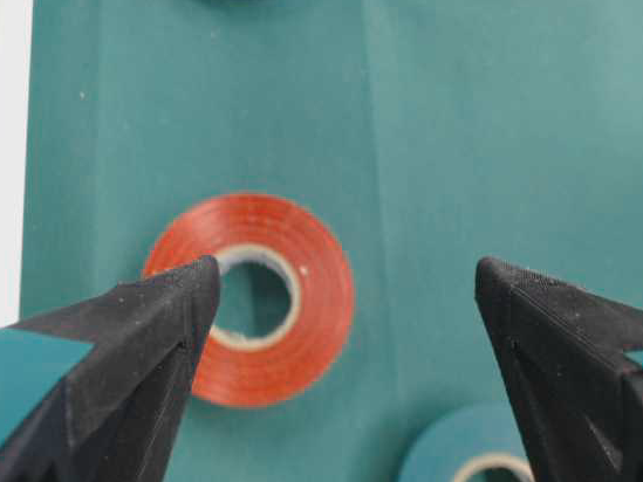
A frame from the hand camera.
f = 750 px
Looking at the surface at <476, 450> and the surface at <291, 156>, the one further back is the surface at <291, 156>.
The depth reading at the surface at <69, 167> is 278 millimetres.
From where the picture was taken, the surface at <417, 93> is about 298 millimetres away.
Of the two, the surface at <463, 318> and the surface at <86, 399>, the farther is the surface at <463, 318>.
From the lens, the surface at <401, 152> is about 290 millimetres away.
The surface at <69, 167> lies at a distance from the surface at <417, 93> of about 137 millimetres.
